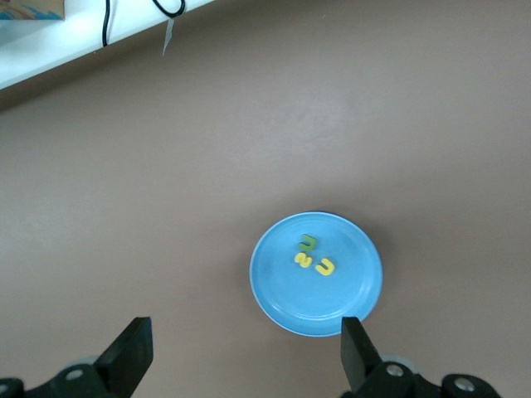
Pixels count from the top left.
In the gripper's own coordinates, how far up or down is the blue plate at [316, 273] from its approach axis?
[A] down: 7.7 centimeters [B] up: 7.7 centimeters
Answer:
A
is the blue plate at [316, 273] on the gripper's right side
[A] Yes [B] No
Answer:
A
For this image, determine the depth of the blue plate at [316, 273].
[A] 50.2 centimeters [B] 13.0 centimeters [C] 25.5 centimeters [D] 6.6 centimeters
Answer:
A
